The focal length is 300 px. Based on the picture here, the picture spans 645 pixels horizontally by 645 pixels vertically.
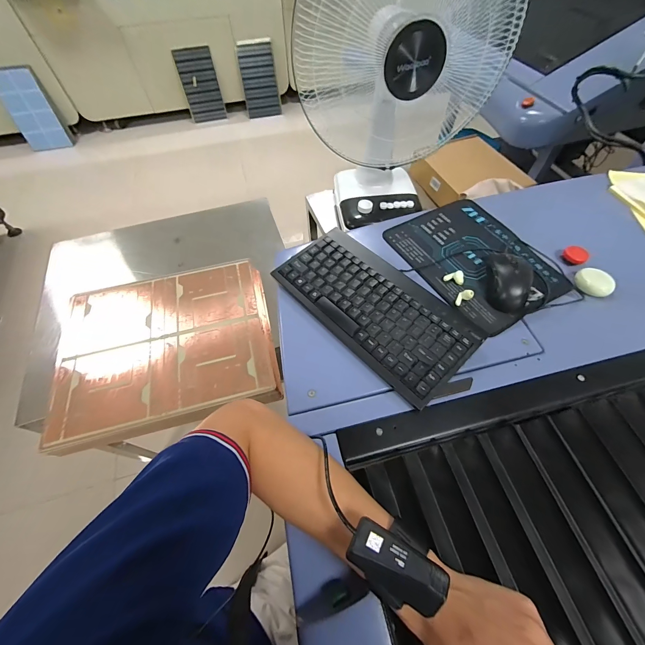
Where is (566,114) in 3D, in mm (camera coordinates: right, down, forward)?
(862, -736, 1050)

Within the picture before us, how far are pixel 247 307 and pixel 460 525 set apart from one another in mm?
597

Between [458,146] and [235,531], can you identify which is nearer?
[235,531]

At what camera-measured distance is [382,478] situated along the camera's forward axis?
351 mm

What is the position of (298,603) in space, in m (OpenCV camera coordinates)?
(-0.025, 0.293, 0.309)

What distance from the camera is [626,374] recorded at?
398mm

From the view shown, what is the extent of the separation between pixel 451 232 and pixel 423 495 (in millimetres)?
428

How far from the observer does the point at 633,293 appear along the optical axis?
472 mm

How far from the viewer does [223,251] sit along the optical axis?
3.077 ft

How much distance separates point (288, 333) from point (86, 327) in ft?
2.00

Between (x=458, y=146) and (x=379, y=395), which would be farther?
(x=458, y=146)

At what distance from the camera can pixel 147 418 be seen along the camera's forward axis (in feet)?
1.98

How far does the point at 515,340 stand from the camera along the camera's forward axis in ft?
1.37

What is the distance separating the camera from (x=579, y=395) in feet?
1.24

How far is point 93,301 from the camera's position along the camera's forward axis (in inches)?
29.68

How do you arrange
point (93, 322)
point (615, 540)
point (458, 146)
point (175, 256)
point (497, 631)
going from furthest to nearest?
point (458, 146), point (175, 256), point (93, 322), point (615, 540), point (497, 631)

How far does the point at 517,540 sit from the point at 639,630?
0.401 ft

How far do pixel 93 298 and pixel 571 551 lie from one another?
3.260 ft

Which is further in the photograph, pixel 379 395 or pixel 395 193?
pixel 395 193

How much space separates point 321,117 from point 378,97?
2.942 feet

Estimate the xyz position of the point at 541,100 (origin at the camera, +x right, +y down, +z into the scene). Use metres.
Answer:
(0.812, -0.821, 1.100)

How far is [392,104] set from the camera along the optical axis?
0.81m

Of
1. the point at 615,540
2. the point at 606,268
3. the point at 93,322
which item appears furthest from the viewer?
the point at 93,322
